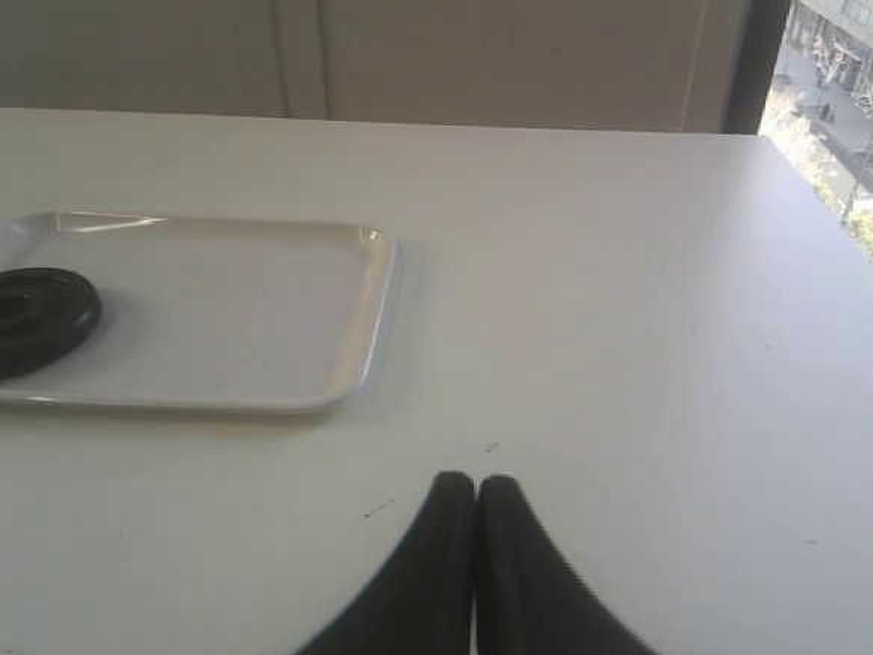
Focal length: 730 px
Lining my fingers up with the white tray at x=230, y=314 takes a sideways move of 14 cm to the left.
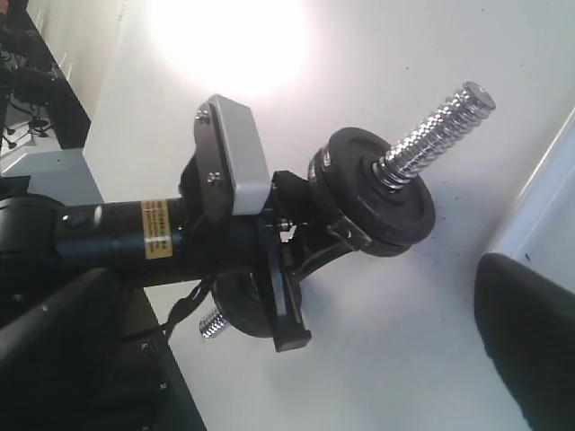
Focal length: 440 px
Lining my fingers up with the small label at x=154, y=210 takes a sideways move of 8 cm to the left.
